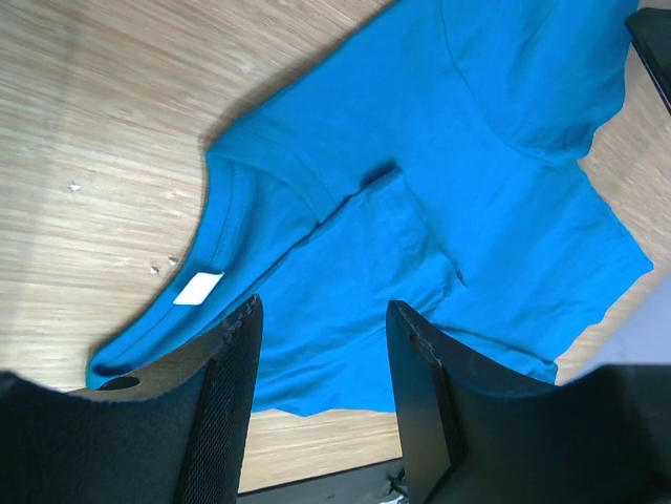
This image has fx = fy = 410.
I'd like the distance from the camera to the point at (444,378). [centimeters] Number only.
7.8
please estimate depth for the point at (30,314)
[centimeters] Number only.
21.1
Can you estimate how far the point at (359,370) is from the point at (444,378)? [centimeters] Number only.
31.4
how much farther is the point at (359,370) compared to the point at (281,55)
[centimeters] Number only.
18.4
Estimate the camera's range to the point at (41,158). [centimeters] Number only.
17.5
What's the camera's distance to the point at (545,264)? [centimeters] Number only.
44.2
